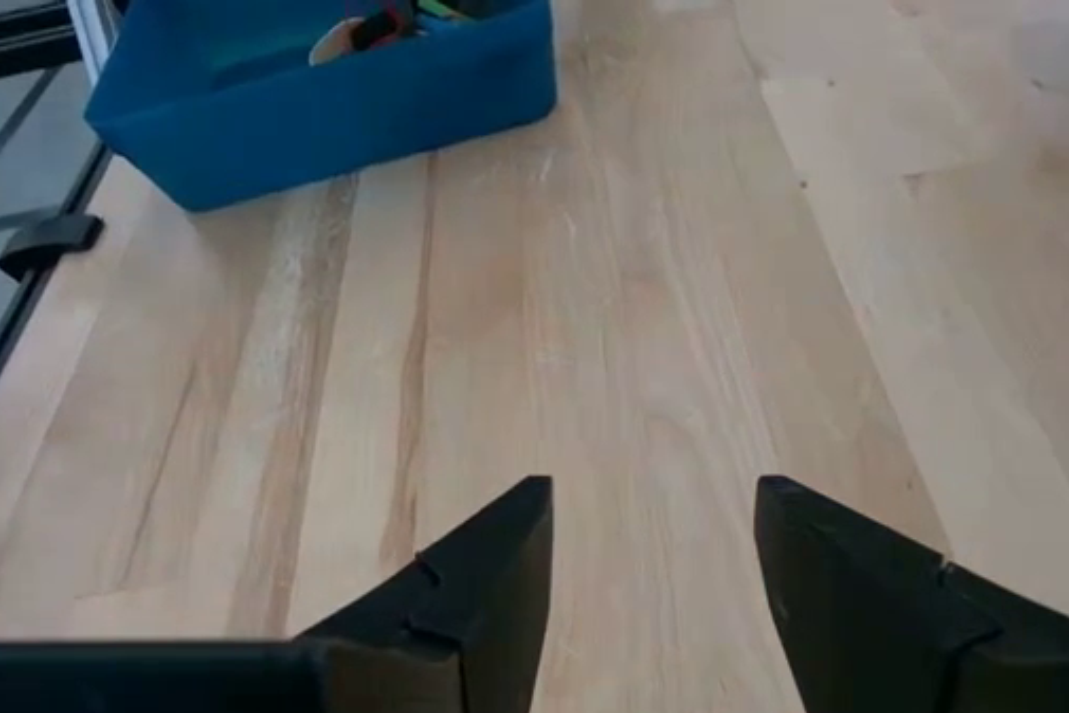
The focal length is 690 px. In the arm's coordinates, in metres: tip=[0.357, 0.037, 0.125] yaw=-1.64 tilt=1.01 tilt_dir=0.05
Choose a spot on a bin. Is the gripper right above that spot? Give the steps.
Bin: at (331, 96)
Going straight down, the gripper lands at: (699, 688)
Gap right in the image ≈ -0.158 m
Gap up in the image ≈ 0.281 m
Image right, in the arm's axes = (cos(yaw), sin(yaw)) = (cos(-1.64), sin(-1.64)) = (-0.069, -0.998)
Image up, in the arm's axes = (-sin(yaw), cos(yaw)) = (0.998, -0.069)
Move = gap right × image right + gap up × image up = -0.158 × (-0.069, -0.998) + 0.281 × (0.998, -0.069) = (0.291, 0.138) m
Target = tip + move = (0.357, 0.037) + (0.291, 0.138) = (0.648, 0.175) m
Length of the move = √(0.291² + 0.138²) = 0.322 m
Lined up (within 0.02 m)? 0.322 ≥ 0.02, so no
